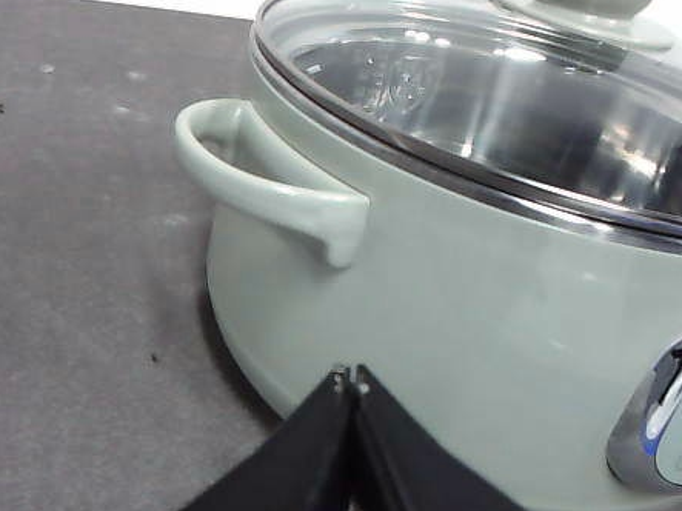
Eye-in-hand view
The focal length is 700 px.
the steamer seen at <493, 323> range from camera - 18.7 cm
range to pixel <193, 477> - 25.5 cm
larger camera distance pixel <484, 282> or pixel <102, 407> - pixel <102, 407>
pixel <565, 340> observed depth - 18.7 cm
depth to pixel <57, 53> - 55.9 cm
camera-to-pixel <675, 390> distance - 20.0 cm
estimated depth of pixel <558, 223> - 17.5 cm
